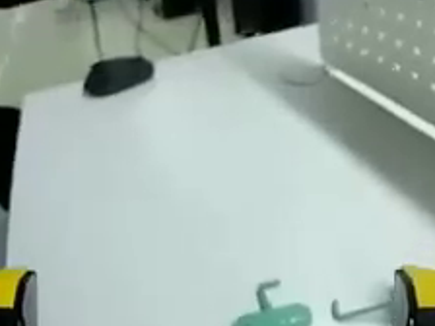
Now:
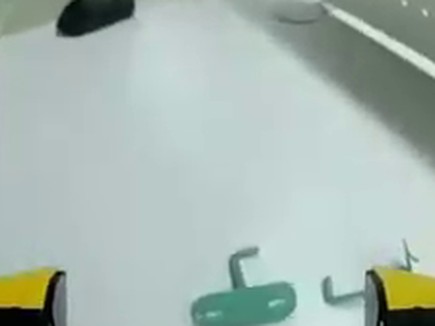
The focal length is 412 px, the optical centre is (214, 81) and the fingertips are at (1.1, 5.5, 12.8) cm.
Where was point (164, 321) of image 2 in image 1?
out of view
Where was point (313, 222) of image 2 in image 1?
[323, 258]
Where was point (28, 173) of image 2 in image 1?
[75, 223]
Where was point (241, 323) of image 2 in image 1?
out of view
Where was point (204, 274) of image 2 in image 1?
[236, 301]
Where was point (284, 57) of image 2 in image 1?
[292, 117]
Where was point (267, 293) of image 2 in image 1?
[288, 313]
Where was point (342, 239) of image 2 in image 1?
[347, 271]
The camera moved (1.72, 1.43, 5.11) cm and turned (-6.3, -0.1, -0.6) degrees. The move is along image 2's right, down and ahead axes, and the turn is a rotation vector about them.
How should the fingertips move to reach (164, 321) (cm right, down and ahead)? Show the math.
Match in image 1: out of view, so can't triangulate
Depth by eye ≈ 16.1 cm
Right of the camera ≈ -2.2 cm
Down from the camera ≈ 10.8 cm
Offset = (right, down, depth) - fingertips = (-2.2, 10.8, 16.1) - (1.1, 5.5, 12.8) = (-3.3, 5.3, 3.3) cm
Would the fingertips close on that exact spot? no
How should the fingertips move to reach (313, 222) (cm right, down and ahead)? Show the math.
Match in image 1: (323, 258)
Lens distortion: too large to triangulate
Depth by eye ≈ 20.3 cm
Right of the camera ≈ 5.2 cm
Down from the camera ≈ 7.4 cm
Offset = (right, down, depth) - fingertips = (5.2, 7.4, 20.3) - (1.1, 5.5, 12.8) = (4.1, 1.9, 7.5) cm
Would the fingertips close on that exact spot? no
